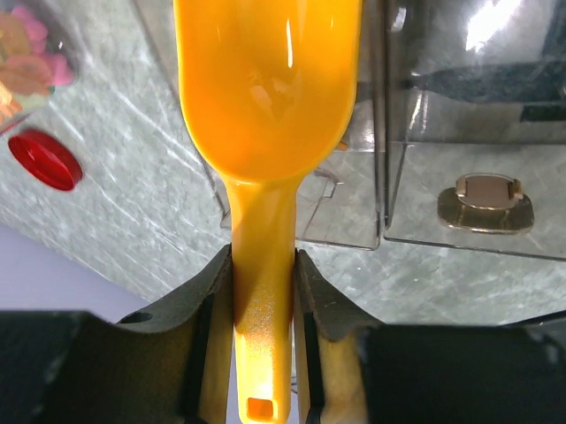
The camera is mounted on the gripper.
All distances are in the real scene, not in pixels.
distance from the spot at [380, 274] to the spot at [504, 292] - 3.4 in.
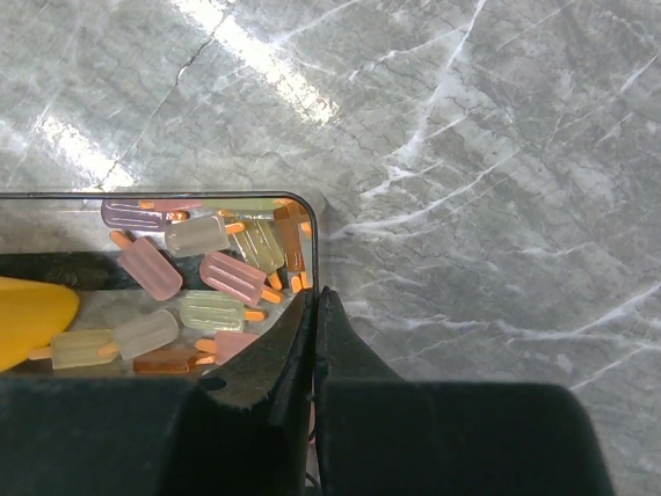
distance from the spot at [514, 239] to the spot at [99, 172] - 6.9 in.
